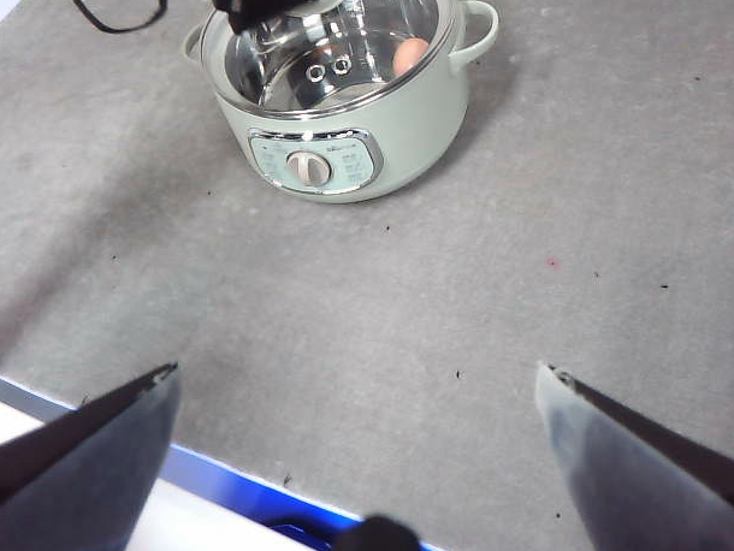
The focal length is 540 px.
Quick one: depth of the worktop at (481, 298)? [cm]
47.6

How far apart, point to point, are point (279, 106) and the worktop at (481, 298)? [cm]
29.9

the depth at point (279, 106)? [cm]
58.1

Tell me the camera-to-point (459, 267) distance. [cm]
49.6

